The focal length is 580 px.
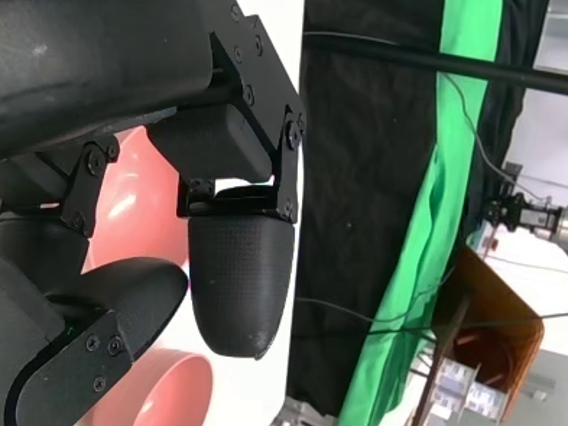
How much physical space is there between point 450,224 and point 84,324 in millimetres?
968

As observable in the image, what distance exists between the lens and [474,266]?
3.908ft

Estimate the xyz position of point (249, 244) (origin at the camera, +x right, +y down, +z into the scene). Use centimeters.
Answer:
(-0.8, 0.8, 13.5)

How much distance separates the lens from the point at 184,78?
91 millimetres

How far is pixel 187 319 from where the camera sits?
52.9 centimetres

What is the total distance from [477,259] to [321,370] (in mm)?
408

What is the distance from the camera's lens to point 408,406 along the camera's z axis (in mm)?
1293

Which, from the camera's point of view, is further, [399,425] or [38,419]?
[399,425]

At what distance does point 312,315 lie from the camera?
99.8 cm

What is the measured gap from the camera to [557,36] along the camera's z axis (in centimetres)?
144.6

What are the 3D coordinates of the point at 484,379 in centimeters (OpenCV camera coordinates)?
(35.3, 29.5, 104.1)

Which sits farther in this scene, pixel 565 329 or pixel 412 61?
pixel 565 329

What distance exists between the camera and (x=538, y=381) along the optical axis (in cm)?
147.4

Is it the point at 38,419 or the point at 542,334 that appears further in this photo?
the point at 542,334

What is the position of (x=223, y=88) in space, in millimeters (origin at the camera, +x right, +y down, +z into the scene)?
(-13, -25, 118)

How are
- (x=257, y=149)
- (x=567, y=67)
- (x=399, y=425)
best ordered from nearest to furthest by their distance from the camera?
(x=257, y=149) < (x=399, y=425) < (x=567, y=67)

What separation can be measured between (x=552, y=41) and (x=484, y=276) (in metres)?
0.666

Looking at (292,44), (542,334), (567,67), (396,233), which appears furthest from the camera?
(567,67)

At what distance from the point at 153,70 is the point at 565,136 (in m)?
1.821

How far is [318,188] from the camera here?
91.6cm

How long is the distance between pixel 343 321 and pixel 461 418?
0.638 metres

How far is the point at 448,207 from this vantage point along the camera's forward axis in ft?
3.159

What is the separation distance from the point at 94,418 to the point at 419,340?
81.3cm
